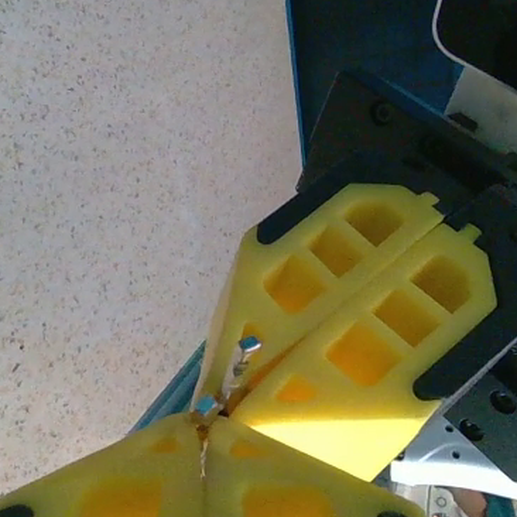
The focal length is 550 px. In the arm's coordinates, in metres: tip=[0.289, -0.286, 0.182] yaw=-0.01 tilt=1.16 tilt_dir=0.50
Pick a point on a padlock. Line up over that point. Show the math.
Padlock: at (236, 369)
Going straight down, the gripper lands: left of the image
Offset right in the image: about 0.009 m
Offset up in the image: about 0.012 m
Image right, in the arm's axes = (cos(yaw), sin(yaw)) = (cos(-0.01), sin(-0.01)) = (1.000, -0.010)
Image up, in the arm's axes = (-sin(yaw), cos(yaw)) = (0.010, 1.000)
Move = offset right * image right + offset up * image up = 0.009 * (1.000, -0.010) + 0.012 * (0.010, 1.000) = (0.009, 0.012) m
Target = tip + move = (0.289, -0.286) + (0.009, 0.012) = (0.298, -0.274) m
Length of the move = sqrt(0.009^2 + 0.012^2) = 0.015 m
Lined up to begin with (within 0.02 m)? 0.015 < 0.02, so yes
